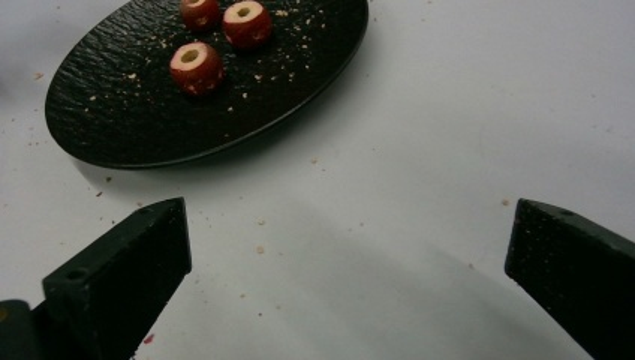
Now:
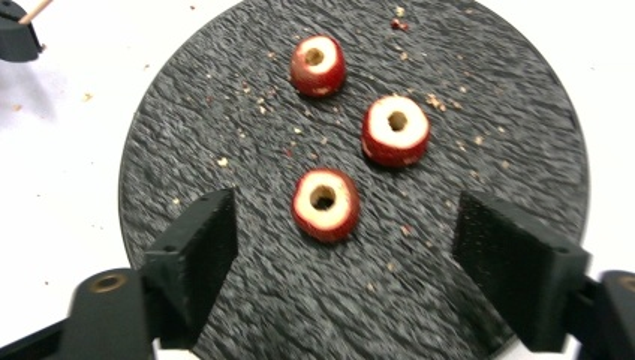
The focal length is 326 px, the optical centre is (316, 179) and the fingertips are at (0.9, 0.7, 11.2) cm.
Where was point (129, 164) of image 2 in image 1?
[58, 81]
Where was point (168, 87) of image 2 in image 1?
[94, 41]
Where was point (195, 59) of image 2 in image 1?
[116, 25]
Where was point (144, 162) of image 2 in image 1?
[70, 81]
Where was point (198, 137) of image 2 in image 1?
[115, 67]
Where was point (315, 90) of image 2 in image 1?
[197, 22]
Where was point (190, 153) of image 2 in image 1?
[107, 75]
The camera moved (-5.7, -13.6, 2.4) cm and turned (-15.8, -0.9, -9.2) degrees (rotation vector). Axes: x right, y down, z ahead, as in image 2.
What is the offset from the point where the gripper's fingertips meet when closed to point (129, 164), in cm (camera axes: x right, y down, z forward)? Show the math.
Match in image 1: (58, 81)
Lens distortion: small
Corrected for the turn = (58, 81) rotated by (15.8, 0.9, 9.2) degrees = (56, -75)
Parallax in y = -75 - 164 = -239 px
Pixels from centre = -75 - 179 = -254 px
Depth = (focal length × move down - pixels from centre × move ahead) / parallax = (326 × (-13.6) - (-254) × 2.4) / (-239) = (-4433.6 - (-609.6)) / (-239) = -3824 / (-239) = 16.0 cm
Right of the camera = (x - centre x) × depth / focal length = (129 - 316) × 16.0 / 326 = -9.2 cm
Down from the camera = (y - centre y) × depth / focal length = (164 - 179) × 16.0 / 326 = -0.7 cm
From the fingertips = (right, down, depth) - fingertips = (-9.2, -0.7, 16.0) - (0.9, 0.7, 11.2) = (-10.1, -1.4, 4.8) cm
Between the fingers? no
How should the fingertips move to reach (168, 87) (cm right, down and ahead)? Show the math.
Match in image 1: (94, 41)
Lens distortion: small
Corrected for the turn = (94, 41) rotated by (15.8, 0.9, 9.2) degrees = (96, -123)
Parallax in y = -123 - 87 = -210 px
Pixels from centre = -123 - 179 = -302 px
Depth = (focal length × move down - pixels from centre × move ahead) / parallax = (326 × (-13.6) - (-302) × 2.4) / (-210) = (-4433.6 - (-724.8)) / (-210) = -3708.8 / (-210) = 17.7 cm
Right of the camera = (x - centre x) × depth / focal length = (168 - 316) × 17.7 / 326 = -8.0 cm
Down from the camera = (y - centre y) × depth / focal length = (87 - 179) × 17.7 / 326 = -5.0 cm
From the fingertips = (right, down, depth) - fingertips = (-8.0, -5.0, 17.7) - (0.9, 0.7, 11.2) = (-8.9, -5.7, 6.5) cm
Between the fingers? no
